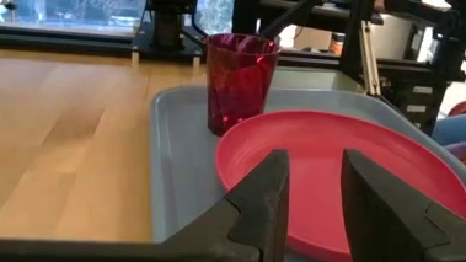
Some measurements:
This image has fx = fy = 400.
Prompt: does the dark red cup @ (x=241, y=54) fall within 17 centimetres of gripper tips
Return a boolean.
Response: false

Prompt: what move, relative to the hand itself, reaches the tray @ (x=187, y=191)
Measure in cm. Just the number. Positive means right and down and forward.
Response: -9.4, 15.5, 22.1

